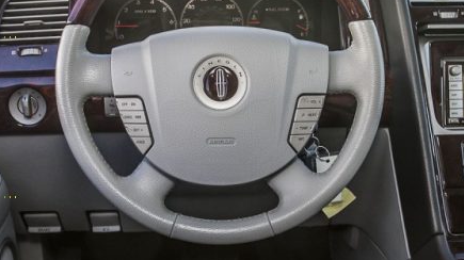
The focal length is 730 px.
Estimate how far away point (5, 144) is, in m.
1.136
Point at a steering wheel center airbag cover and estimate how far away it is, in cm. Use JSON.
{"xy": [207, 120], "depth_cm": 90.1}
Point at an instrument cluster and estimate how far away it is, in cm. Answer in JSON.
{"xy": [217, 4], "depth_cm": 110.7}
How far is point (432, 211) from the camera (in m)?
1.031
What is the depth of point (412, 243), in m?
1.071
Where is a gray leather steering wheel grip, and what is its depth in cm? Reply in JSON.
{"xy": [193, 117], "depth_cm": 90.2}
